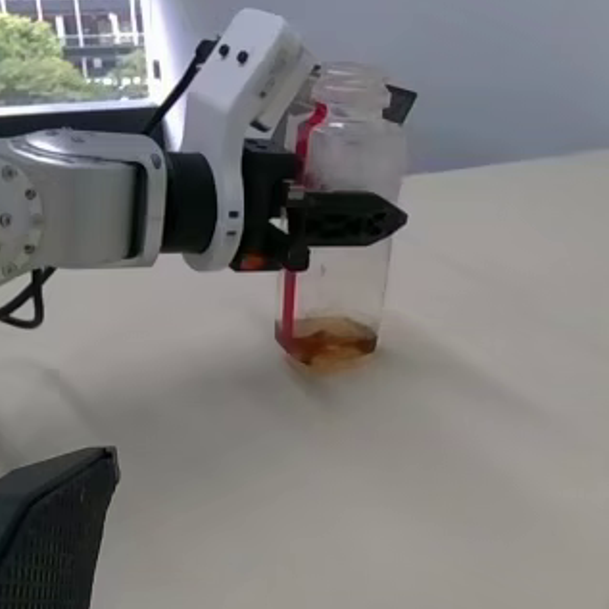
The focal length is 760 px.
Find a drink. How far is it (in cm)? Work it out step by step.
Position in the image: (325, 342)
Edge pixels: (281, 344), (375, 344)
Span in pixels = 375 - 281 = 94 px
Real span ≈ 5.6 cm
Distance from the camera = focal length · real span / span in pixels = 760 · 5.6 / 94 = 45.3 cm
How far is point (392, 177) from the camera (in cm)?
40.4
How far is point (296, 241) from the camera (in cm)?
39.2
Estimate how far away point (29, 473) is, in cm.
8.8
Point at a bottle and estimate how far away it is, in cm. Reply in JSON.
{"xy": [350, 148], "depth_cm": 38.2}
